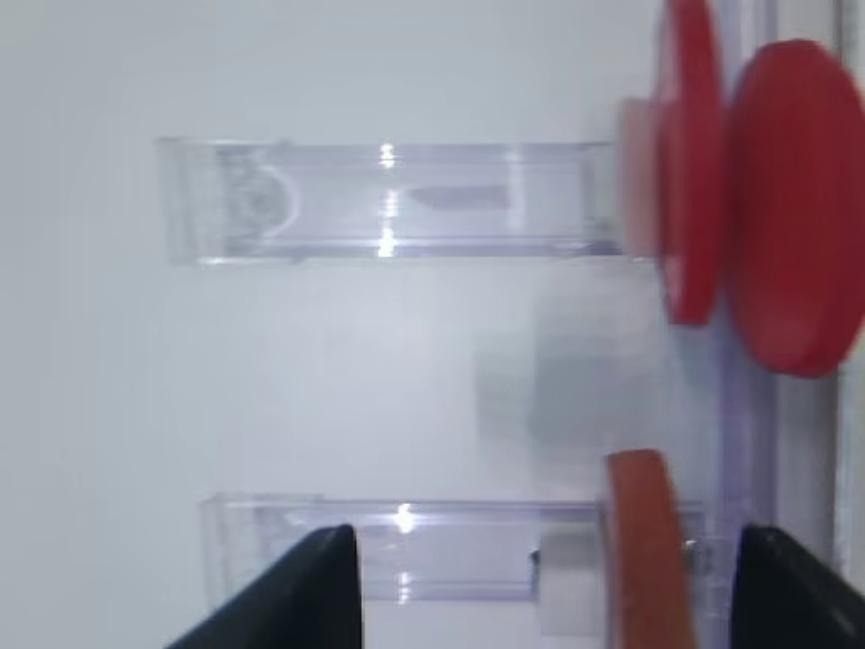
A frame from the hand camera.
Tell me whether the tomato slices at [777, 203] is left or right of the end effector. right
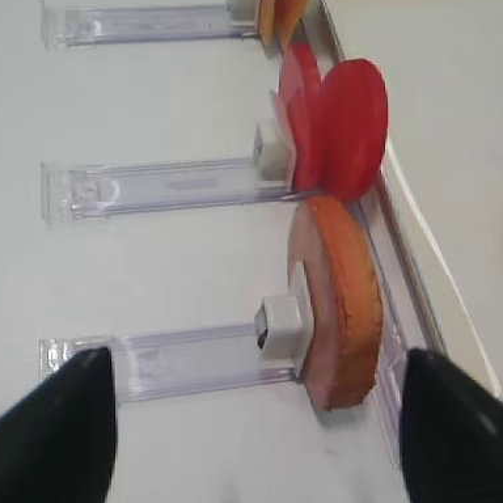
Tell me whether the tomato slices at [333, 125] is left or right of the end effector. right
